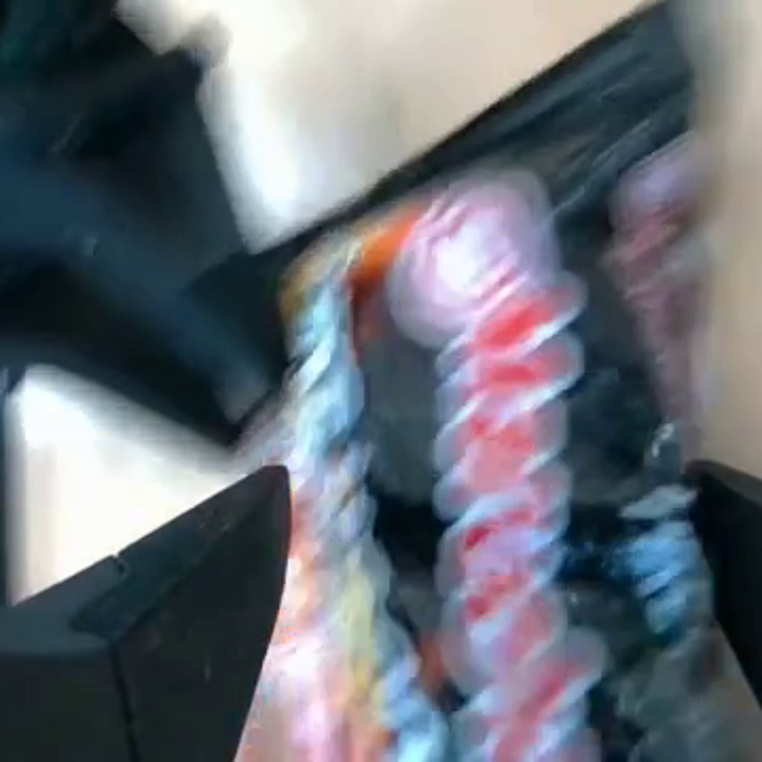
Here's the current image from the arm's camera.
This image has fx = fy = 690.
> Am I, at my fingertips, closer than 30 mm to the packet at <475, 424>? Yes or no?
Yes
